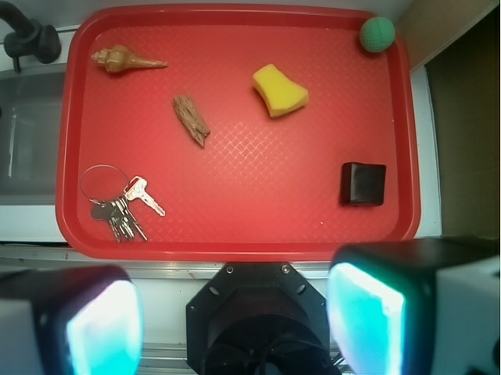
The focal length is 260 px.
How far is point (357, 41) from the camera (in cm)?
31.6
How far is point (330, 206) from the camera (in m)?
0.298
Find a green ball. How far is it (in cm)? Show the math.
Pixel: (376, 33)
Edge pixels: (377, 16), (377, 52)
Apparent span = 52 - 16 = 36 px
True span ≈ 4.2 cm
Depth = focal length · true span / apparent span = 260 · 4.2 / 36 = 30.3 cm
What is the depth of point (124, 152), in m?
0.297
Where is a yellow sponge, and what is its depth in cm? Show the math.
Pixel: (280, 90)
Edge pixels: (268, 65), (292, 110)
Apparent span = √((292 - 268)² + (110 - 65)²) = 51 px
True span ≈ 5.7 cm
Depth = focal length · true span / apparent span = 260 · 5.7 / 51 = 29.1 cm
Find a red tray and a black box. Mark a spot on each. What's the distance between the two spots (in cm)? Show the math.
Red tray: pixel (235, 226), depth ≈ 29.3 cm
Black box: pixel (363, 183), depth ≈ 28.2 cm
Offset across the image ≈ 15.0 cm
Depth offset = 29.3 - 28.2 = 1.1 cm
Total distance = √(offset across the image² + depth offset²) = √(15.0² + 1.1²) = 15.0 cm
